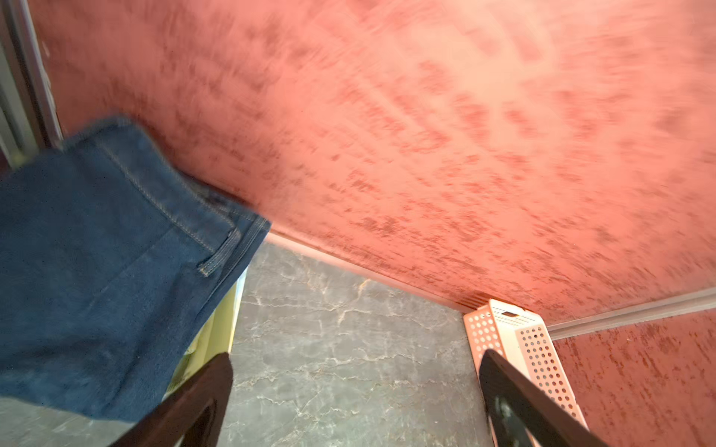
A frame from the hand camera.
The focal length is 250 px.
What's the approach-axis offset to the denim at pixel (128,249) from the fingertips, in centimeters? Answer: 14.3 cm
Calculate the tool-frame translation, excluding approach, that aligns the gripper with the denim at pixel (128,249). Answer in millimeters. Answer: left 212 mm, then down 40 mm
